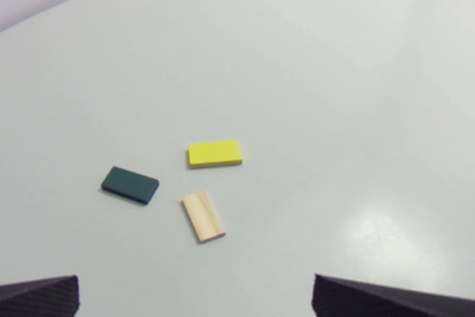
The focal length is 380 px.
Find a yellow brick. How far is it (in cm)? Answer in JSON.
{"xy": [214, 154], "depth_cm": 30.6}
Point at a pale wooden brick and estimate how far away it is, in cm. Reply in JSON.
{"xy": [203, 215], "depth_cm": 27.4}
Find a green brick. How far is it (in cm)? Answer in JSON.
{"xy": [131, 186], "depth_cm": 29.3}
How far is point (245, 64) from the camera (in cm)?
38.3
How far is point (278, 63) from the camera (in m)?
0.382
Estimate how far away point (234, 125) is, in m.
0.331
